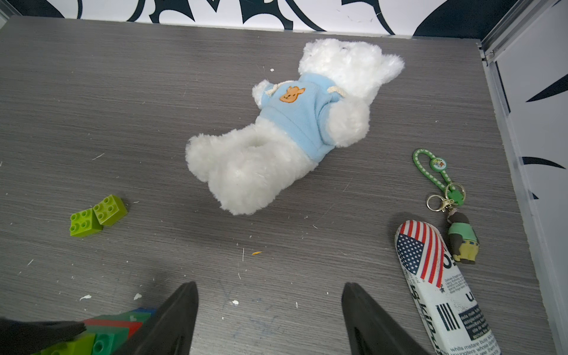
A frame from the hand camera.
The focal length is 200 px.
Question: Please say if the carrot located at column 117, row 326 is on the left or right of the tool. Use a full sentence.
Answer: The carrot located at column 117, row 326 lies to the gripper's left.

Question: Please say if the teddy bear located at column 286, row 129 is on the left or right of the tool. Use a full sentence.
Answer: The teddy bear located at column 286, row 129 lies to the gripper's right.

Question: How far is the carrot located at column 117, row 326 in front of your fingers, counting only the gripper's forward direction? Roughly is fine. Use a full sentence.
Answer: The remaining forward travel before the fingers are even with the carrot located at column 117, row 326 is 5 cm.

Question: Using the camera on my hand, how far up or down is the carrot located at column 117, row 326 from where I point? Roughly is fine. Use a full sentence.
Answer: The TCP, moving up or down in the tool frame to center on the carrot located at column 117, row 326, needs to go 12 cm down.

